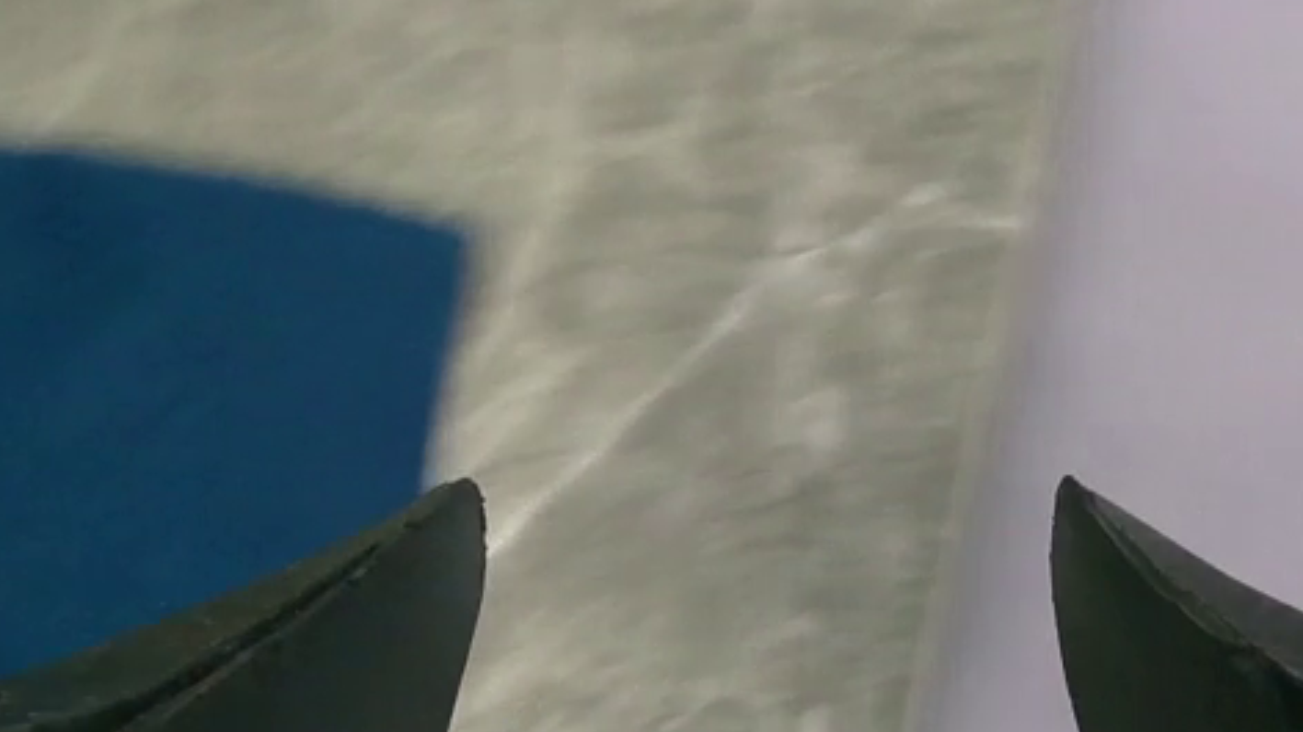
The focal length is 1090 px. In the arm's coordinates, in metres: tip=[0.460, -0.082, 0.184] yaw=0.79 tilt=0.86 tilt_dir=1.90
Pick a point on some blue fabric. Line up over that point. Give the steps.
Blue fabric: pixel (167, 379)
Where the gripper would land: (500, 370)
Error right in the image ≈ -0.081 m
Error up in the image ≈ 0.003 m
Image right, in the arm's axes = (cos(yaw), sin(yaw)) = (cos(0.79), sin(0.79)) = (0.704, 0.710)
Image up, in the arm's axes = (-sin(yaw), cos(yaw)) = (-0.710, 0.704)
Move = error right × image right + error up × image up = -0.081 × (0.704, 0.710) + 0.003 × (-0.710, 0.704) = (-0.059, -0.055) m
Goal = tip + move = (0.460, -0.082) + (-0.059, -0.055) = (0.401, -0.137) m
Length of the move = √((-0.059)² + (-0.055)²) = 0.081 m
Already lined up (within 0.02 m)? 0.081 ≥ 0.02, so no
